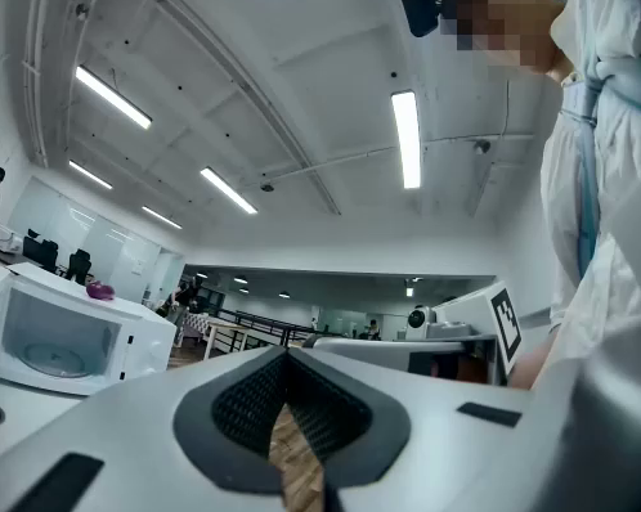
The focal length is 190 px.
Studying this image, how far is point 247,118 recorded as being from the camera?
2403 mm

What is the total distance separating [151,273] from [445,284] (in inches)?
324.91

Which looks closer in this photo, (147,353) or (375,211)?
(147,353)

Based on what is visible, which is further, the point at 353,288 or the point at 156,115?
the point at 353,288

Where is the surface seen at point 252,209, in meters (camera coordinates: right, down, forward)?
(-1.176, -0.841, 3.232)

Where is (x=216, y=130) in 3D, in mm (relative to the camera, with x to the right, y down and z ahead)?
(-1632, -2102, 2577)

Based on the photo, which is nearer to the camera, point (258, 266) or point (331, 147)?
point (331, 147)

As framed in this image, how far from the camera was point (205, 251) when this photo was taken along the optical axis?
5.356m

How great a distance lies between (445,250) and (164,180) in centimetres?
647.3

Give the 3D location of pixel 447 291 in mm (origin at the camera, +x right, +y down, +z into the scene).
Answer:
(3444, 937, 4914)

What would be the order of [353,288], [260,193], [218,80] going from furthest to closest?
1. [353,288]
2. [260,193]
3. [218,80]

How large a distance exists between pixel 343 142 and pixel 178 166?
366.7cm

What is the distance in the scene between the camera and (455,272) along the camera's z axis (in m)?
2.934

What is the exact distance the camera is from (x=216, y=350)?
4.004 meters

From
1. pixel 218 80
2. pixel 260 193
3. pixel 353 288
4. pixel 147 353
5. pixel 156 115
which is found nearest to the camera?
pixel 147 353

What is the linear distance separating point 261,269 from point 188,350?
7.831ft

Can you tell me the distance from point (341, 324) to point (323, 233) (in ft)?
9.129

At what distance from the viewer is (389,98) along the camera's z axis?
1.866 m

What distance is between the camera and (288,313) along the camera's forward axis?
555.2 cm

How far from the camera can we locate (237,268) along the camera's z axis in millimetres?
4664

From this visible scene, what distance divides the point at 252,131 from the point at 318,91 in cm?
127.7

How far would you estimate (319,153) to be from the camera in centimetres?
276.4

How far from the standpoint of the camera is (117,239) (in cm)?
350.6
